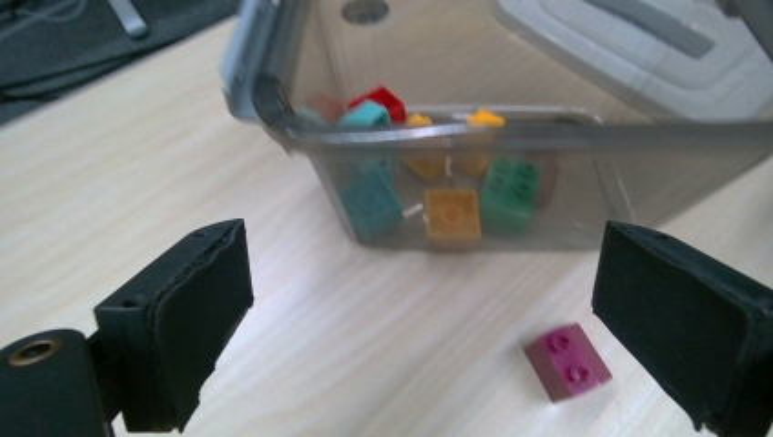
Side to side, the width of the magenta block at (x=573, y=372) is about 31 millimeters.
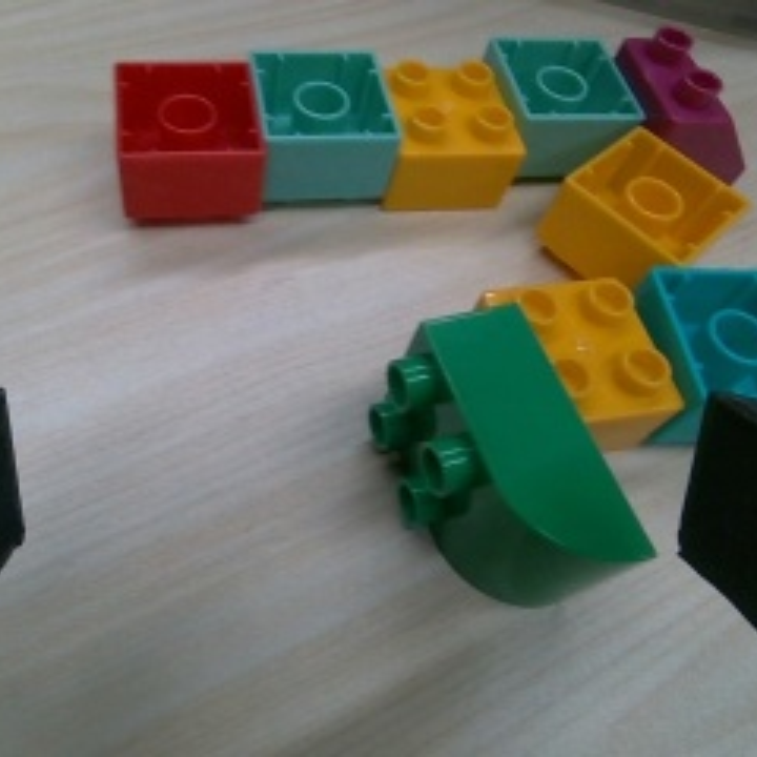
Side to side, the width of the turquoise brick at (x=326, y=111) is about 30 millimeters.
